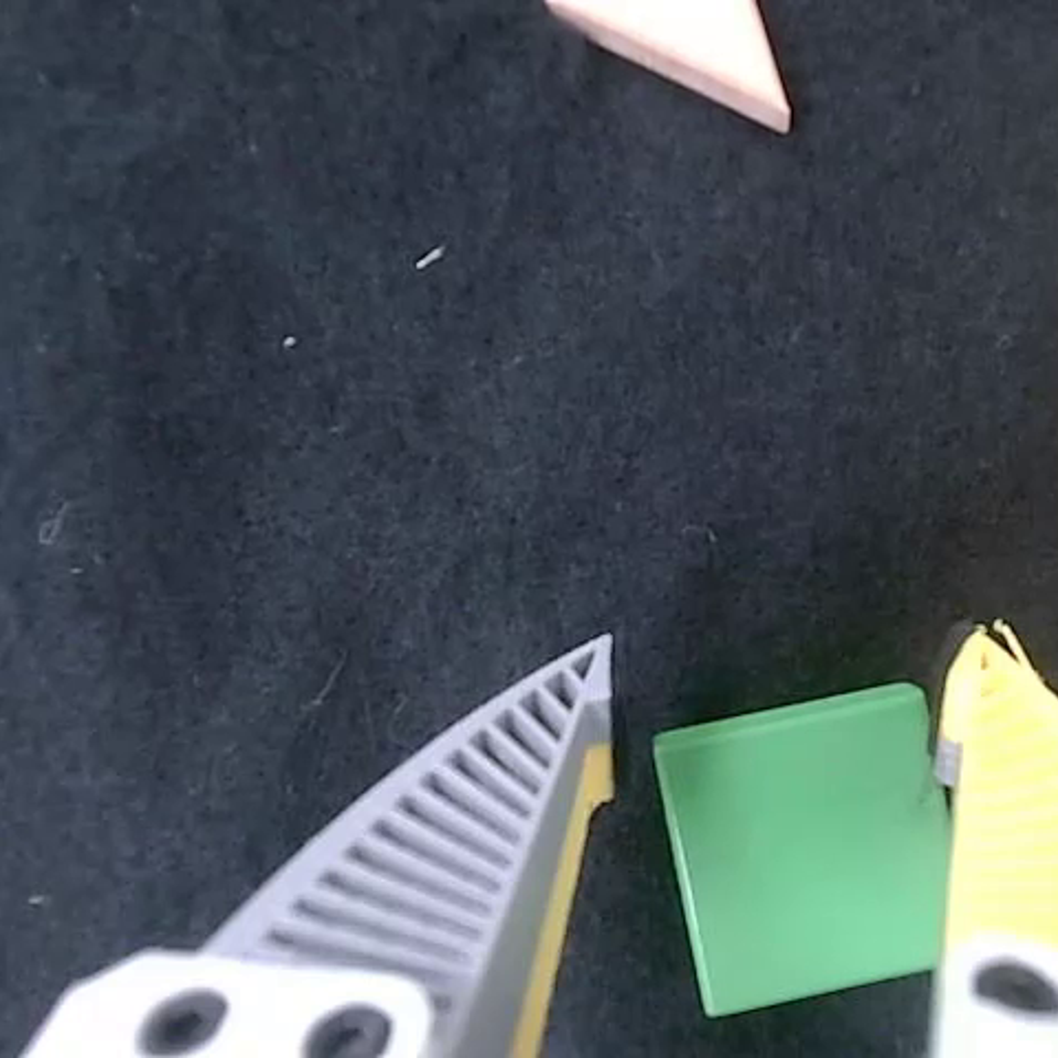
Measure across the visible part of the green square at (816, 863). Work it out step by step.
Real size ≈ 3.5 cm
Edge pixels: (785, 707), (841, 988)
Size in the image = sqrt((841 - 785)^2 + (988 - 707)^2) = 287 px
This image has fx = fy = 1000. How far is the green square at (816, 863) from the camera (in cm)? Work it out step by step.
Distance = focal length * real size / size in the image = 1000 * 3.5 / 287 = 12.2 cm
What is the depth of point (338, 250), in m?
0.134
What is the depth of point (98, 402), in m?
0.136
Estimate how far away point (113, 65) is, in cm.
13.4
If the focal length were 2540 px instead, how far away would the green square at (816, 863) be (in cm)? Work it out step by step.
Distance = focal length * real size / size in the image = 2540 * 3.5 / 287 = 31.0 cm
